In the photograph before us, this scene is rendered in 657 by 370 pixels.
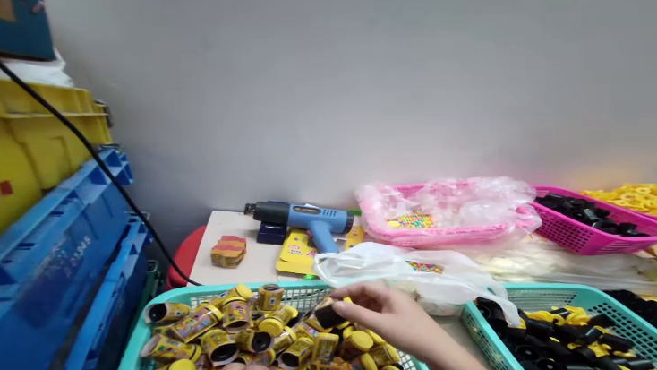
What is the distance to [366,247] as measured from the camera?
494 mm

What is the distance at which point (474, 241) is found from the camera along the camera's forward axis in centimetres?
56.0

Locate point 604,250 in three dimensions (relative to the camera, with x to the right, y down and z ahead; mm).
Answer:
(613, 186, 577)

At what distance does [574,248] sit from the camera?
604mm

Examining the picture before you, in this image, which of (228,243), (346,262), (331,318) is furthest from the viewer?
(228,243)

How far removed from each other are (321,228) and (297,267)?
127 mm

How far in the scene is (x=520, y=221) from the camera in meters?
0.567

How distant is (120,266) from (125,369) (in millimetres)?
316

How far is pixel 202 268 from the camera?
54.2cm

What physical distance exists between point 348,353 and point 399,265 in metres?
0.230

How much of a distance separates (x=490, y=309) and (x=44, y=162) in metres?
0.737

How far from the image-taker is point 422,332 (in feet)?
0.695

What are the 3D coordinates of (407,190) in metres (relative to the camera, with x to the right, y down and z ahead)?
(0.217, 0.025, 0.780)

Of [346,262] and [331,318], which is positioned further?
[346,262]

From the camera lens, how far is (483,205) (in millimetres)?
654

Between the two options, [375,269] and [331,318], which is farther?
[375,269]

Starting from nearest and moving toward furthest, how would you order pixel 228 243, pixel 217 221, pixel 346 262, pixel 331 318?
pixel 331 318 < pixel 346 262 < pixel 228 243 < pixel 217 221

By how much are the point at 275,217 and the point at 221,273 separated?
0.624 feet

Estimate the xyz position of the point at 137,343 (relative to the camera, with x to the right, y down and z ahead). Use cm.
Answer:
(-22.3, 24.0, 28.4)

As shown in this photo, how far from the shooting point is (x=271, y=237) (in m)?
0.628

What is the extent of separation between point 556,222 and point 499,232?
0.203m

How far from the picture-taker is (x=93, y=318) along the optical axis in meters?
0.387
